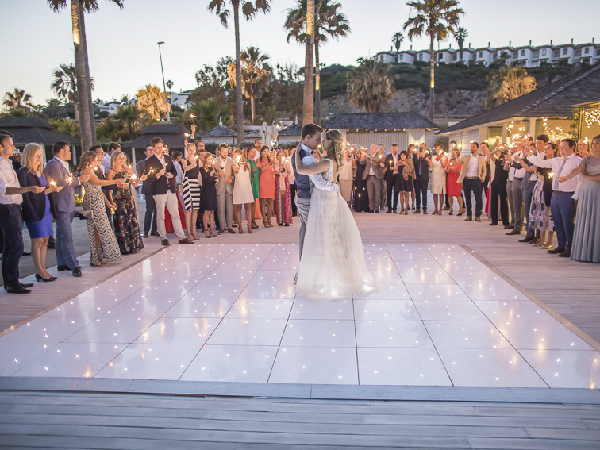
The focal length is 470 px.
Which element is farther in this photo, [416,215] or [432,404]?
[416,215]

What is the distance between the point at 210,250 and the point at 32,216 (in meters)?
2.93

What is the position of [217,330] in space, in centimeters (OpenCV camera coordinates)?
(-75, 96, 427)

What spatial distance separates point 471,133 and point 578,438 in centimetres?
2576

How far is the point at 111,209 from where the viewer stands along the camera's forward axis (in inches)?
289

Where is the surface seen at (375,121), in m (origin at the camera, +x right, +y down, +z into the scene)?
(4.63, -6.35, 28.47)

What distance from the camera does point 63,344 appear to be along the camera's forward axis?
4.03 m

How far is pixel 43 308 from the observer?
5040 millimetres

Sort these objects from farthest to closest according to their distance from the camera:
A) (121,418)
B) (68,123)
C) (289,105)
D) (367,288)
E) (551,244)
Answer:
(289,105) → (68,123) → (551,244) → (367,288) → (121,418)

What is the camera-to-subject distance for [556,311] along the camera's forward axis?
4.65 metres

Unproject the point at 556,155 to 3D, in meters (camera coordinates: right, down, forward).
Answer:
(4.60, -1.25, 8.31)

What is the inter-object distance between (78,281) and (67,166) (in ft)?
5.38

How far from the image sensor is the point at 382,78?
3644 centimetres

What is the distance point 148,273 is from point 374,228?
5.25m

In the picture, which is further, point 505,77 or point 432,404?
point 505,77

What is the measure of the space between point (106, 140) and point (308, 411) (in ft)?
106

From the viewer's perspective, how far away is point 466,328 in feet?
13.8

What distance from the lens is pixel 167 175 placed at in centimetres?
824

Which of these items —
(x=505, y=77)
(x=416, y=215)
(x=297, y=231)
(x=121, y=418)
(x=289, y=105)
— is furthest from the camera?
(x=289, y=105)

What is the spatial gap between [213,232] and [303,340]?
5715mm

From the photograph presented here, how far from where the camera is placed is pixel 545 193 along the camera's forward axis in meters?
7.72

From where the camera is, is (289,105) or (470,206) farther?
(289,105)

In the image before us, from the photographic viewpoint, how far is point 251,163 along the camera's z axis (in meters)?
10.00
